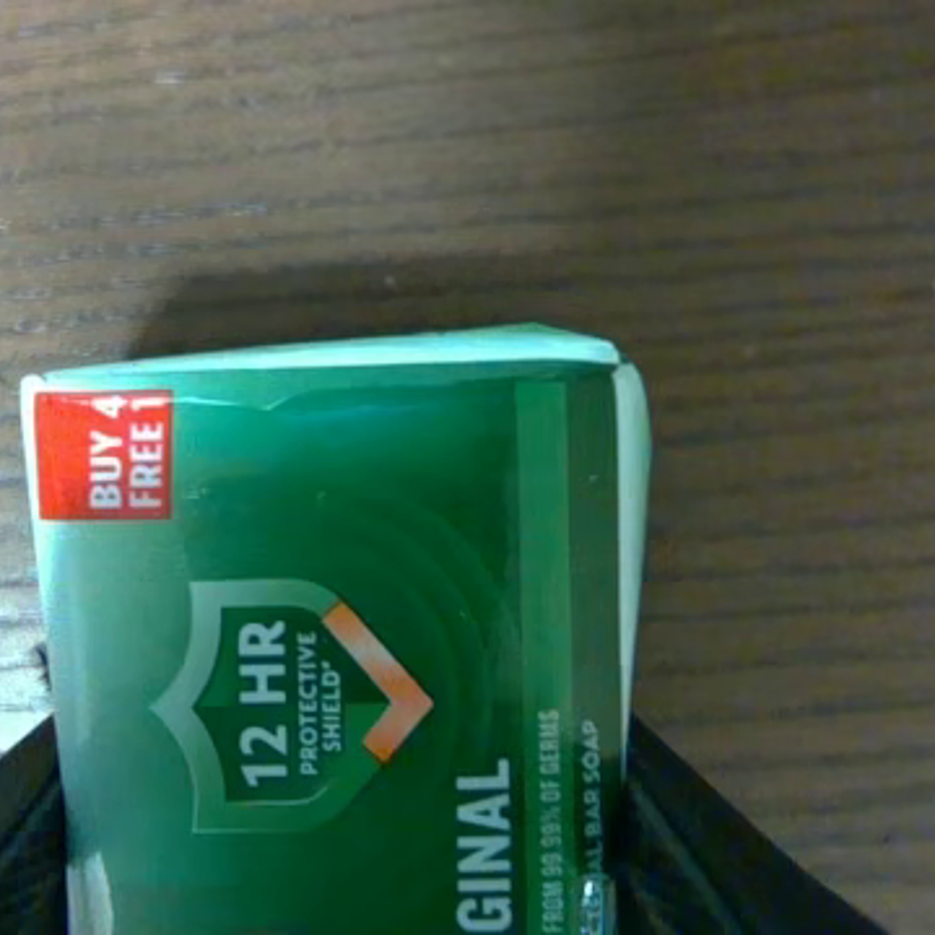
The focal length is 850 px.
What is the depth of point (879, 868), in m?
0.098
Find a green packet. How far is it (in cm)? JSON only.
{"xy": [341, 515], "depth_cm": 6.8}
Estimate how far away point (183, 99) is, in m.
0.098
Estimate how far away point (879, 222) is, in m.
0.094
